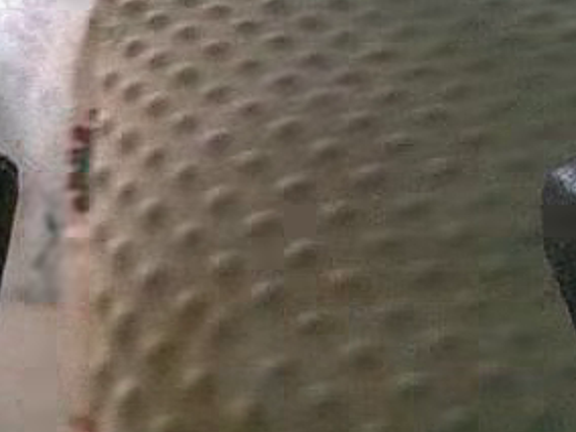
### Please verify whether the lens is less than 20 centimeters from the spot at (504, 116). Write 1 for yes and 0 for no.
0

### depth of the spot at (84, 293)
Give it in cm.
That's 30.8 centimeters.

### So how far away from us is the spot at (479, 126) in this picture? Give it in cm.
It's 32.4 centimeters away.

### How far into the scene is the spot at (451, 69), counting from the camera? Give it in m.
About 0.341 meters from the camera.

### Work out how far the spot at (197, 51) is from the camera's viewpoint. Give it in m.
Roughly 0.355 meters from the viewpoint.

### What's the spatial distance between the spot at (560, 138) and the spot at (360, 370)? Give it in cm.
Just about 11.9 centimeters.

